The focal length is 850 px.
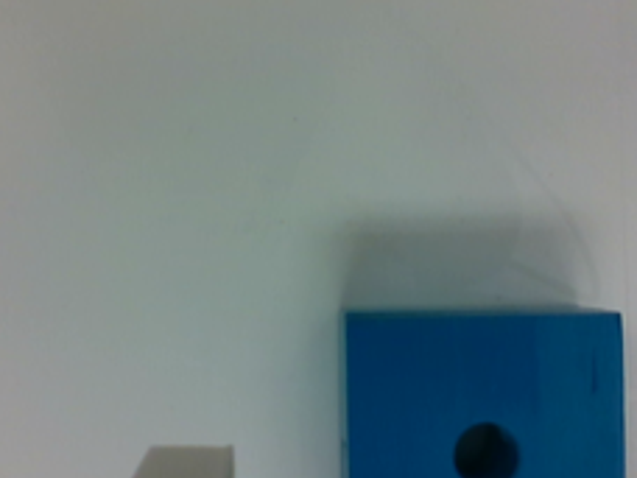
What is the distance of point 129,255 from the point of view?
0.24 metres

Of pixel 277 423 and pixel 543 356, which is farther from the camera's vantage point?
pixel 277 423

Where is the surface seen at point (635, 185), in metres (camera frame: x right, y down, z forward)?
(0.088, -0.015, 0.246)

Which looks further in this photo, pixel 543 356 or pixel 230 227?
pixel 230 227

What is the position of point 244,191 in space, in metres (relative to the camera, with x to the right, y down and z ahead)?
(-0.021, -0.013, 0.239)

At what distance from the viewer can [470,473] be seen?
0.22m

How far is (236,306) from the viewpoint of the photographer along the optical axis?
0.783 feet

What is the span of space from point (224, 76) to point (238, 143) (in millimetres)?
19

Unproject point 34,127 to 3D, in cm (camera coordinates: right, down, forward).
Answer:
(-7.8, -3.1, 23.5)

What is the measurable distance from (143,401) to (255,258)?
5.1cm

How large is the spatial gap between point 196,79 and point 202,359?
0.08 metres

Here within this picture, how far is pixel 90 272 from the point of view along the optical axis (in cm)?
23.6

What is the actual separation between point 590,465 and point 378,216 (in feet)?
0.28

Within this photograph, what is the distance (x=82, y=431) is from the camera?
0.24m

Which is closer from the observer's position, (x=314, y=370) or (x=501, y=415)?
(x=501, y=415)

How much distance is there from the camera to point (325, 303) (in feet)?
0.79

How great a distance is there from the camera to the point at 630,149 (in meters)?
0.25

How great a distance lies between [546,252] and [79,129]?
135mm

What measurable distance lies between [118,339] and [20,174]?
0.05 metres

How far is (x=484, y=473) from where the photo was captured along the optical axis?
223mm

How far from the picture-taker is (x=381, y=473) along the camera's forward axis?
0.704ft
